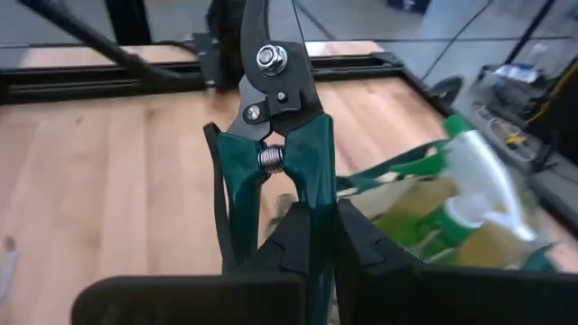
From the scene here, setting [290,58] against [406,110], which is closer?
[290,58]

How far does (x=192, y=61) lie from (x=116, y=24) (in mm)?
474

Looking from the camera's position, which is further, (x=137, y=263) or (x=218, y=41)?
(x=218, y=41)

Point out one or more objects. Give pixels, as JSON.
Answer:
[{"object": "pruning shears", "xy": [275, 135]}]

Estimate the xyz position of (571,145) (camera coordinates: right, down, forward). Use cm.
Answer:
(179.6, -10.9, 182.3)

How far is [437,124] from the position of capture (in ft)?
1.766

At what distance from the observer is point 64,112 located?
0.433 metres

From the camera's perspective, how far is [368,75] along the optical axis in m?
0.620

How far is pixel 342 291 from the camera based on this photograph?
77mm

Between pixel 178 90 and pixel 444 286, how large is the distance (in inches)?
20.76

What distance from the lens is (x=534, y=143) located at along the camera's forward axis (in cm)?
191.9

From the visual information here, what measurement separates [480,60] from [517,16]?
6.563 ft

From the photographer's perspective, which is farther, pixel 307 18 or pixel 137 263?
pixel 307 18

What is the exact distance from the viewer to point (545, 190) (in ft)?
1.402

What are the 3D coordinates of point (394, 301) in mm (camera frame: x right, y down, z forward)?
(18, 24, 49)

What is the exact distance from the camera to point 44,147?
0.381 meters

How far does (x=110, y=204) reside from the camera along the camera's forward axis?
33.4 cm

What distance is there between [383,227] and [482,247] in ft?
0.223
